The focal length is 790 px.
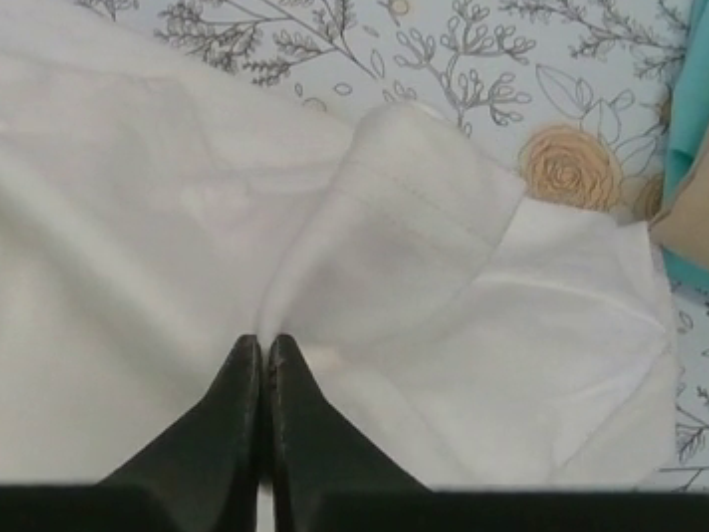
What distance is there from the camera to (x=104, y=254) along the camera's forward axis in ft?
0.766

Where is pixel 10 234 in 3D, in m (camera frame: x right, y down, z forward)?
(-0.113, -0.010, 0.246)

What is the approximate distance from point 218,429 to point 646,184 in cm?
24.6

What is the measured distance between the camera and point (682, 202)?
10.18 inches

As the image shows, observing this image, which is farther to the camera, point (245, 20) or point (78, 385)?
point (245, 20)

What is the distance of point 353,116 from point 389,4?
0.158 feet

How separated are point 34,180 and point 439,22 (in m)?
0.160

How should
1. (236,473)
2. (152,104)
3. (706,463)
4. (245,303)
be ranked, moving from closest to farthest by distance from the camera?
(236,473) → (245,303) → (152,104) → (706,463)

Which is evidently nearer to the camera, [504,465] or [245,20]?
[504,465]

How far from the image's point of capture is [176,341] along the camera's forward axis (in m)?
0.230

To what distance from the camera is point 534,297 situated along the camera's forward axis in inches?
10.19

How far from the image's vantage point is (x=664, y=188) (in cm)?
29.9

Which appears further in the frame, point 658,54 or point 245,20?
point 658,54

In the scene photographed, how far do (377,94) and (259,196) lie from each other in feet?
0.222

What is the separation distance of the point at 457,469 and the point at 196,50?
0.169 metres

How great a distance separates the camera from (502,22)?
0.999ft

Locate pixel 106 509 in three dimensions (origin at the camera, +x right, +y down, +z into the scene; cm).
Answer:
(-1.1, 1.1, 3.3)

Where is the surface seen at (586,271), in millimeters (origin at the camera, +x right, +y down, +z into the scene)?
(76, 2, 268)

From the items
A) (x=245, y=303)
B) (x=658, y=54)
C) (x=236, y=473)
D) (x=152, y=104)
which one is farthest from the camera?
(x=658, y=54)

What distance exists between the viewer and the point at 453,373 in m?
0.247

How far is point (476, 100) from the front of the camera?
0.296 m

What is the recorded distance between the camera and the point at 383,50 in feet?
0.960

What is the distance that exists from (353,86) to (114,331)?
0.404 feet
